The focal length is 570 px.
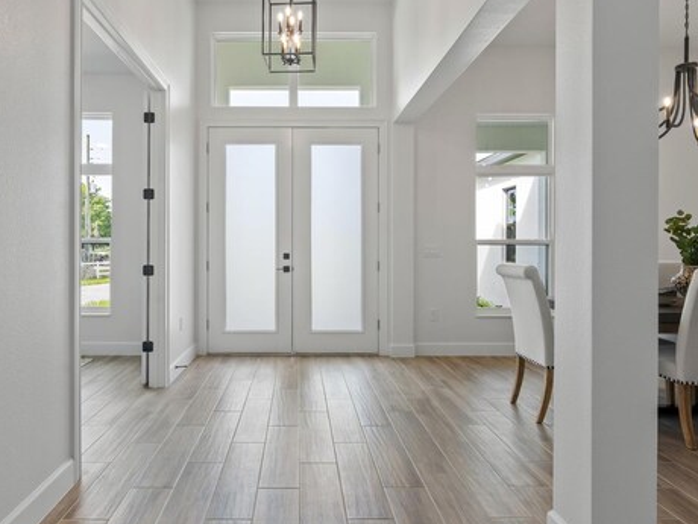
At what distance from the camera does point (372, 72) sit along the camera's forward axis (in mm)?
5943

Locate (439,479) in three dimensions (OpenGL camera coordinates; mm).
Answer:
(413, -1007, -2694)

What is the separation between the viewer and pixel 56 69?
236cm

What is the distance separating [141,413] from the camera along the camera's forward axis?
3.60m

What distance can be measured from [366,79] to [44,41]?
4.13m

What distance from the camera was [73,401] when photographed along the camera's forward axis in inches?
98.4

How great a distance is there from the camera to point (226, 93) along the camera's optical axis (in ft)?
19.0

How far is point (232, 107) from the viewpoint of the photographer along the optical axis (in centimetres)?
575

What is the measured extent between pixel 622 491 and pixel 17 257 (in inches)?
87.8

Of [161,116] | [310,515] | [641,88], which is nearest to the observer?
[641,88]

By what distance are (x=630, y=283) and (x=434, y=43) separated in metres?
2.70

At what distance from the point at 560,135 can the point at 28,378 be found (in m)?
2.19

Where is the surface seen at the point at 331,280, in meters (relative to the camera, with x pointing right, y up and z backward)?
(-0.19, -0.19, -5.89)

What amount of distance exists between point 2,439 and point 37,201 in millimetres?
912

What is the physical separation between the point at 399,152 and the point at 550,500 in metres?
3.96

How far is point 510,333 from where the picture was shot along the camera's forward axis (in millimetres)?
6089

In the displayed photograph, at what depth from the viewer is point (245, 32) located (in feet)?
18.8

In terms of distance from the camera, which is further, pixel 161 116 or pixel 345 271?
pixel 345 271

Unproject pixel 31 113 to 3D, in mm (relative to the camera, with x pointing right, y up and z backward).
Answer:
(-1243, 582, -2112)

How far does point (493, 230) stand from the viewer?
6.18 metres

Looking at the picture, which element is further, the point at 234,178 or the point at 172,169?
the point at 234,178

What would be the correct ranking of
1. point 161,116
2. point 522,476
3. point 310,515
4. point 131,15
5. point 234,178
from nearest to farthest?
point 310,515
point 522,476
point 131,15
point 161,116
point 234,178
